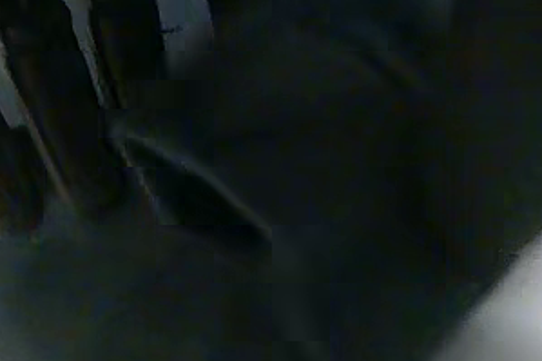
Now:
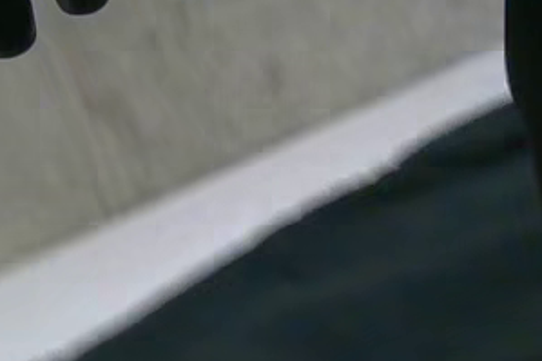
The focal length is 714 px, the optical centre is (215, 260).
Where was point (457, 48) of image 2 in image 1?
out of view
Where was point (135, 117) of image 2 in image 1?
out of view
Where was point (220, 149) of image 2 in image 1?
out of view
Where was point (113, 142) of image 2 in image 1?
out of view
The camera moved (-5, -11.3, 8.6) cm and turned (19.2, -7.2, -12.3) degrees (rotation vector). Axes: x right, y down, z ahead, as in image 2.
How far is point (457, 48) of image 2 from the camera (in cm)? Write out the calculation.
Match in image 1: out of view, so can't triangulate
Depth ≈ 84.3 cm
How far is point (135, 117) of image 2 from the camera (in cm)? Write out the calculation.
Match in image 1: out of view, so can't triangulate
Depth ≈ 70.6 cm
